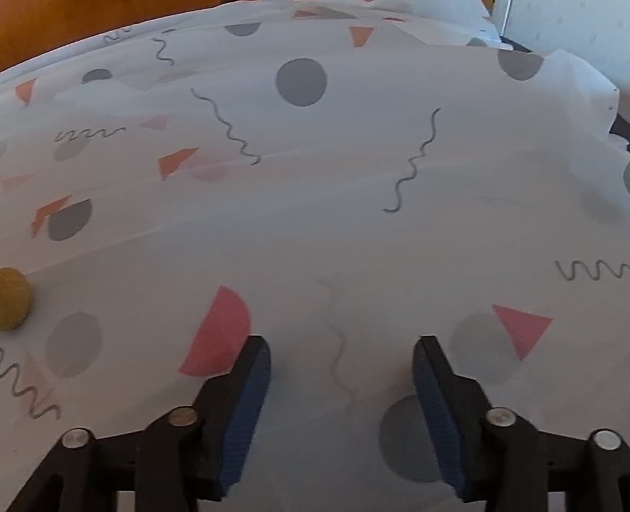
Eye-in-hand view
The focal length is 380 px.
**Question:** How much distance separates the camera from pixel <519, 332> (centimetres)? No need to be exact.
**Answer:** Roughly 13 centimetres

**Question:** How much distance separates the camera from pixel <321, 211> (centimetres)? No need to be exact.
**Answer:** Roughly 17 centimetres

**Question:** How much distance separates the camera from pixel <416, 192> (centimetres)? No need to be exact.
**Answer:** Roughly 18 centimetres

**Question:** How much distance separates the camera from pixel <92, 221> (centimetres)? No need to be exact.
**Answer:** Roughly 17 centimetres

